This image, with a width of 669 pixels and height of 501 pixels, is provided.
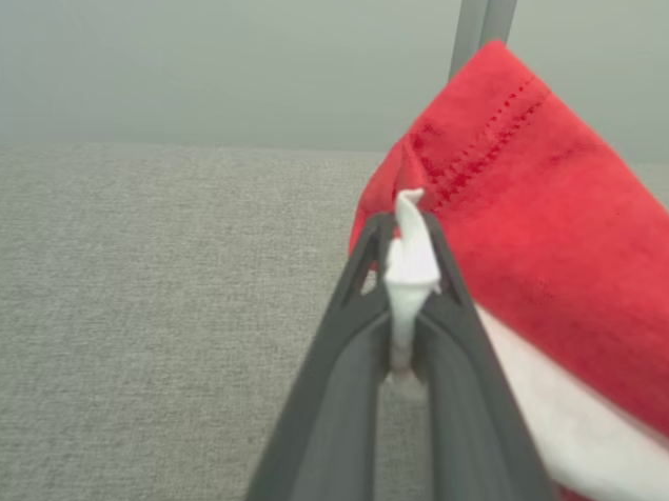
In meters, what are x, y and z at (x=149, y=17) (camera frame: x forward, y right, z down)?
(0.531, -0.190, -0.241)

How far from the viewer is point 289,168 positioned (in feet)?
1.000

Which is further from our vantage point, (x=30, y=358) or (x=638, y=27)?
(x=638, y=27)

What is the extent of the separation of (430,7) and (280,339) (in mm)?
470

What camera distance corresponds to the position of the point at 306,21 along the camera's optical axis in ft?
1.784

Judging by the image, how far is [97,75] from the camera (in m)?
0.569

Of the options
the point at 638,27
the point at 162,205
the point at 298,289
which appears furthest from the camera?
the point at 638,27

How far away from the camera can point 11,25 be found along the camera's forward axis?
1.731ft

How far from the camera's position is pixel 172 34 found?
1.787 feet

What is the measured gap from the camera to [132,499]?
0.159 m

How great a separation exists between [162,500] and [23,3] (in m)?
0.540

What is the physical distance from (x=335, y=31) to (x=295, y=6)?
50 millimetres

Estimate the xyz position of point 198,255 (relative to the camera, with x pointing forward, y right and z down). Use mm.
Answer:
(240, -60, 2)

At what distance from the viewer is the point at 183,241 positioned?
247 millimetres

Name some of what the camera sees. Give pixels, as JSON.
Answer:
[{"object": "red cloth", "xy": [657, 313]}]

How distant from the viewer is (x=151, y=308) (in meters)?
0.214

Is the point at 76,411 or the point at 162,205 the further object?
the point at 162,205

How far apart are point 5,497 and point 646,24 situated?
67.7 centimetres
